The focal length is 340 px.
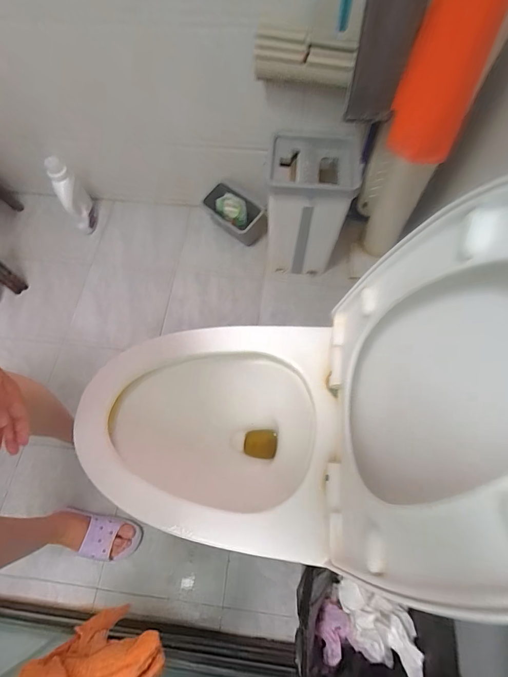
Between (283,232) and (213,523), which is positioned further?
(283,232)

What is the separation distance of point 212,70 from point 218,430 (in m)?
0.889

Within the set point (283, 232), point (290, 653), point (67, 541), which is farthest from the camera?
point (283, 232)

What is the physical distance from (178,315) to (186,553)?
0.675m

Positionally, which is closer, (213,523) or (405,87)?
(213,523)

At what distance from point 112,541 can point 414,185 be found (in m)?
1.267

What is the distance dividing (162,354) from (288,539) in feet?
1.196

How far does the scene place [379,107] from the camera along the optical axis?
779mm

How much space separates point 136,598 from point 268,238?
1066 mm

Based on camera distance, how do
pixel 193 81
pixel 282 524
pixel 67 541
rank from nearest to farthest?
pixel 282 524
pixel 67 541
pixel 193 81

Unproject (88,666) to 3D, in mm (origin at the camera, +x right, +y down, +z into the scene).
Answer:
(-169, 334, 341)

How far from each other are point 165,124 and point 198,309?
1.904 feet

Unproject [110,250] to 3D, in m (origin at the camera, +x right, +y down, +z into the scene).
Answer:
(-0.506, -0.311, 1.183)

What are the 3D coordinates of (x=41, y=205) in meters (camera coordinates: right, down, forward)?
(-0.810, -0.507, 1.278)

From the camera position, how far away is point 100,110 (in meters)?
1.124

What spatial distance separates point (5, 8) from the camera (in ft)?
3.303

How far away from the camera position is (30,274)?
1.125 m

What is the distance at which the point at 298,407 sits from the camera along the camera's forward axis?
0.719 metres

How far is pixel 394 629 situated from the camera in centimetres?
63.5

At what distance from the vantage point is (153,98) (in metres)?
0.985

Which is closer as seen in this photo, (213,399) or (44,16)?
(213,399)

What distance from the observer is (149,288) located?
1130mm

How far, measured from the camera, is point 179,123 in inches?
40.57
